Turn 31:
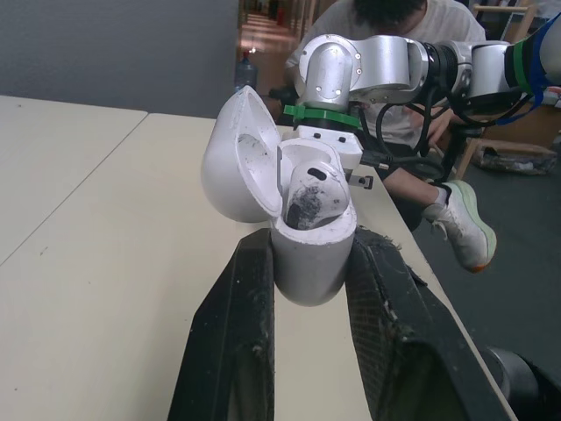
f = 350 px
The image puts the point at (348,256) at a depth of 8.1 centimetres.
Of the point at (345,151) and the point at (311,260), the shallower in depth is the point at (311,260).
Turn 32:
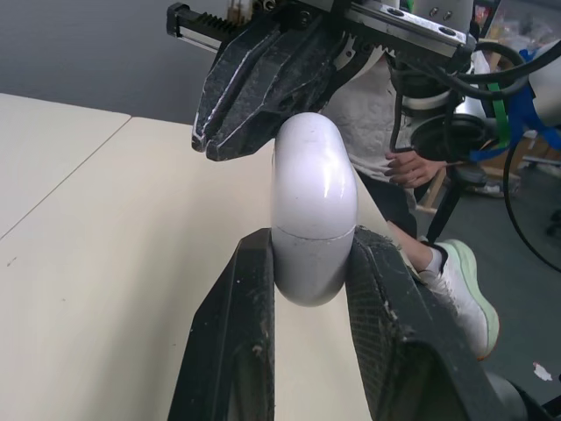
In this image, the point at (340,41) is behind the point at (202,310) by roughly 5.6 centimetres.
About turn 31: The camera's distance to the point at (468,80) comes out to 36.0 centimetres.
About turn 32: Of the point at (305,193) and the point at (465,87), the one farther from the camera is the point at (465,87).
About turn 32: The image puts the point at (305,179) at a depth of 7.7 centimetres.
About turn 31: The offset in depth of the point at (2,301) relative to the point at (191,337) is 19.7 centimetres.
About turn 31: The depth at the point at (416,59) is 33.3 centimetres.
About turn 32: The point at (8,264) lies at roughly 27.5 centimetres from the camera.
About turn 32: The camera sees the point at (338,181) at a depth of 7.7 centimetres.
